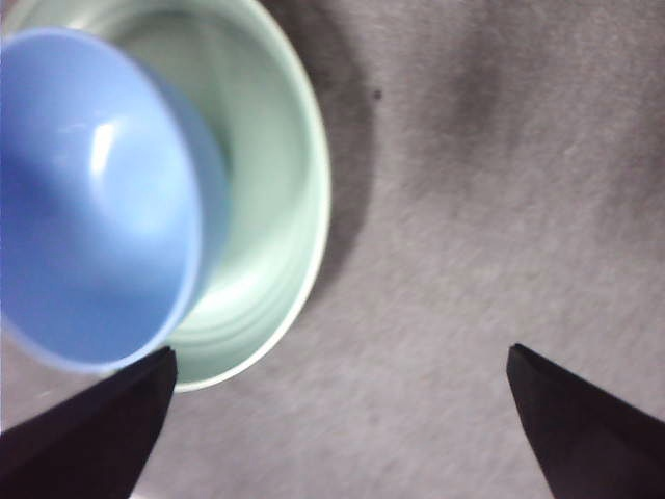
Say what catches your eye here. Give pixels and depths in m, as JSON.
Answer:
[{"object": "blue bowl", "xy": [89, 199], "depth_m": 0.241}]

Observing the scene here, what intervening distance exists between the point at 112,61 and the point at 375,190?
0.398ft

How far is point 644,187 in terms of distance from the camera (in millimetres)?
172

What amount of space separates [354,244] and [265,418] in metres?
0.108

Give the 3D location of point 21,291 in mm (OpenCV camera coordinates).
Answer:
(-147, 20, 216)

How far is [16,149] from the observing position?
0.218 metres

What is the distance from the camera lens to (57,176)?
0.233 metres

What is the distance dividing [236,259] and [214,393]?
3.08 inches

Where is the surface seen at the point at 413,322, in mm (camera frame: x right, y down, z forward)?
(33, 34, 211)

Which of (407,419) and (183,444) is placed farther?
(183,444)

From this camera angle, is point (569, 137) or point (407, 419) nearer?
point (569, 137)

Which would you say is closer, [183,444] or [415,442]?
[415,442]

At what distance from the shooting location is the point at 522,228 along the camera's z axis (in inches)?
7.43

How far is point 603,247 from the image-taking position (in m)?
0.180

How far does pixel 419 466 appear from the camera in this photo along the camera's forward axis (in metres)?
0.223

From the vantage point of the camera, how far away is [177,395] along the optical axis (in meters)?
0.267

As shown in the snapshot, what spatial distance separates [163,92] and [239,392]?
157mm

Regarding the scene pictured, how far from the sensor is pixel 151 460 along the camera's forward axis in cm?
28.2
